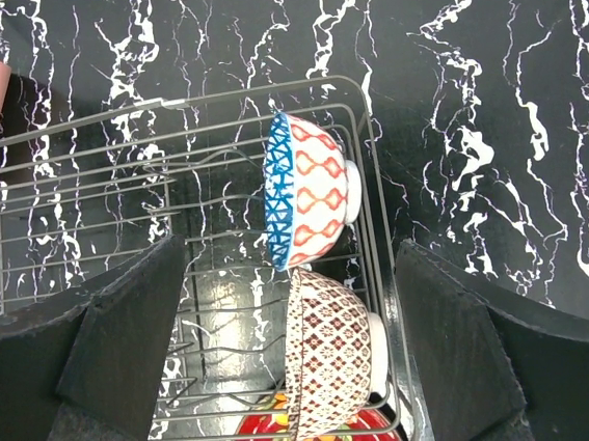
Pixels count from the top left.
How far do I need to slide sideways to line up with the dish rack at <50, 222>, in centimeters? For the fingers to line up with the dish rack at <50, 222>, the hand should shift 25.7 cm to the left.
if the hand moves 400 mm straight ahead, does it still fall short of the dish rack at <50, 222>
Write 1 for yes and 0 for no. 0
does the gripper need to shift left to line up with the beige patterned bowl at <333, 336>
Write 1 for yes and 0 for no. 0
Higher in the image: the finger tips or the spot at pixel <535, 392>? In the image, the finger tips appear higher than the spot at pixel <535, 392>.
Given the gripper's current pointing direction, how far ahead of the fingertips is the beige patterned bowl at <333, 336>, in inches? Looking down the gripper's axis, the fingertips are behind the beige patterned bowl at <333, 336> by 0.5 in.
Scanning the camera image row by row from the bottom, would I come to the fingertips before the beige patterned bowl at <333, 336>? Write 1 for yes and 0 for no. 0.
